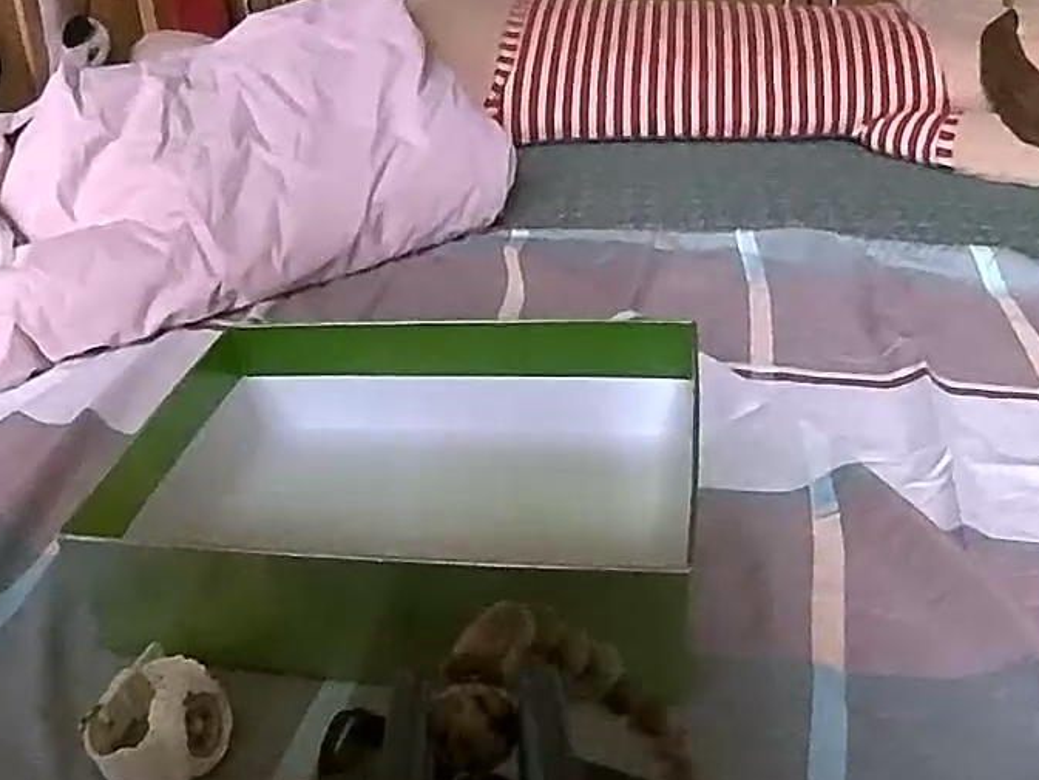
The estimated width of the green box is 29.3 centimeters.
